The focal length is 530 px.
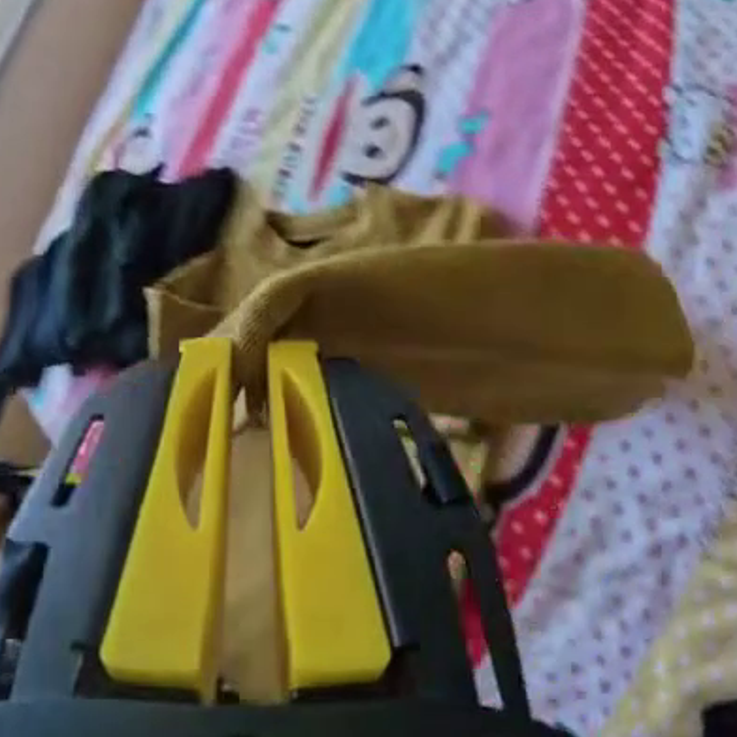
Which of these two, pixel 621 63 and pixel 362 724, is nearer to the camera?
pixel 362 724

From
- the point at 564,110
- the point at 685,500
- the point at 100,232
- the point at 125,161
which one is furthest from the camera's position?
the point at 125,161

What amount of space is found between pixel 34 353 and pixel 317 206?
2.196 ft

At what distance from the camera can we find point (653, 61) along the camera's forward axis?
43.2 cm

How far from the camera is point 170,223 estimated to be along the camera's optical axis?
720 millimetres

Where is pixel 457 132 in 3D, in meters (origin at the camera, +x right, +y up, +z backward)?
(0.106, 0.253, -0.551)

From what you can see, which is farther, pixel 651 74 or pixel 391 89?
pixel 391 89

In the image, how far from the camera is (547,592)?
39.1 centimetres

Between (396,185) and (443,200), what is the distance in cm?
7.5

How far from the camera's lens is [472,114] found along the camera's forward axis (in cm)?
54.3

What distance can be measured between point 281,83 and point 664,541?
76.4cm

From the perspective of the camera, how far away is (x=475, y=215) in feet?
1.640

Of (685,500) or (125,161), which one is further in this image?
(125,161)

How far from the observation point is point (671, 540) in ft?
1.166

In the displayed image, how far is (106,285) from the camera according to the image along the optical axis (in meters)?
0.721

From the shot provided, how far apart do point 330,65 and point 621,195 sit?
46.5cm

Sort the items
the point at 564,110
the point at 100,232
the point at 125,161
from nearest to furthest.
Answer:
the point at 564,110 → the point at 100,232 → the point at 125,161

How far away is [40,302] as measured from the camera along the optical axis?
922 millimetres

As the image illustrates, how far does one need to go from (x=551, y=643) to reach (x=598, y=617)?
1.62 inches

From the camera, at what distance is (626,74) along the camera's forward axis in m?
0.447

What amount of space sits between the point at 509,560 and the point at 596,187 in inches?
12.76

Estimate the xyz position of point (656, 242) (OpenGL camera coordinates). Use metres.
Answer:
(0.244, 0.099, -0.409)

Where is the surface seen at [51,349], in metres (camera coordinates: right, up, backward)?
(-0.566, 0.032, -0.831)
